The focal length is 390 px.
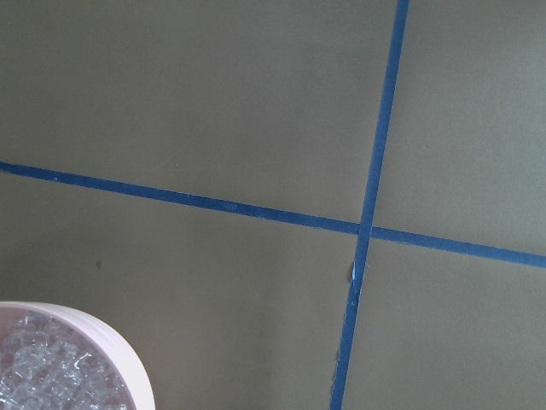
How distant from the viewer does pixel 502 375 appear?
33.6cm

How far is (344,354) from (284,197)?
147 millimetres

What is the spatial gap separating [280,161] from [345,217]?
0.254 ft

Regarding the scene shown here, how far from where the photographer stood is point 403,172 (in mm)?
351

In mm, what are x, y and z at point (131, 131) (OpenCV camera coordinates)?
(-133, -68, 369)

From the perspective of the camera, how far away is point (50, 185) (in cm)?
37.2

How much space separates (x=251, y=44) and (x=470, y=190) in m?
0.237

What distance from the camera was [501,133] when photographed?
34.7 cm

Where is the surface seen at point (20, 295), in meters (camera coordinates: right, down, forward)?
(-0.236, 0.086, 0.367)

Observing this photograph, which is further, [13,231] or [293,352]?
[13,231]

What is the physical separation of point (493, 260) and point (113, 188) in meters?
0.347

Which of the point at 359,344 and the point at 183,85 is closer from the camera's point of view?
the point at 359,344

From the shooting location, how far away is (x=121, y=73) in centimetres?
37.3

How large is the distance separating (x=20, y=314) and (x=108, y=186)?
12.7 cm

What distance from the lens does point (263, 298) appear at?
0.353 metres

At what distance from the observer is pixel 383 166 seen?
35.2 centimetres

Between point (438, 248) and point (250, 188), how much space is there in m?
0.175

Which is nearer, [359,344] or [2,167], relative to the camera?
[359,344]

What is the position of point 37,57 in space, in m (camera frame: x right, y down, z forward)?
(-0.229, -0.141, 0.380)

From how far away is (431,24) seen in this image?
356 mm

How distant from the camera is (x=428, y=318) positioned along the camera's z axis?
343mm
